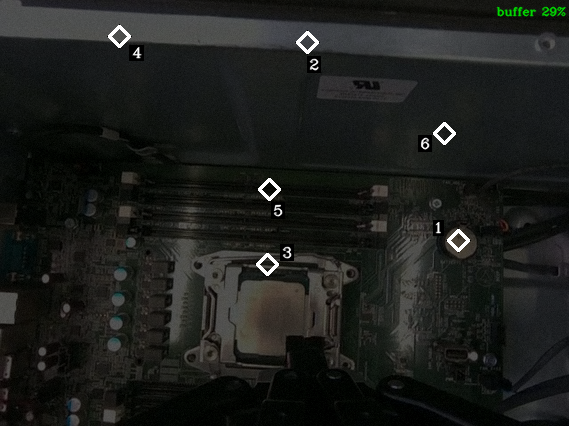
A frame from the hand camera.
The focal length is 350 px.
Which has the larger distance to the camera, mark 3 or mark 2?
Mark 3.
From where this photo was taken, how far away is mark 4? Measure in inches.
3 inches.
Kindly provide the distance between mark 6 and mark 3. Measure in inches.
5 inches.
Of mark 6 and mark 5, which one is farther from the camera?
Mark 5.
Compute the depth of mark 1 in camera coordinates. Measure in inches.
8 inches.
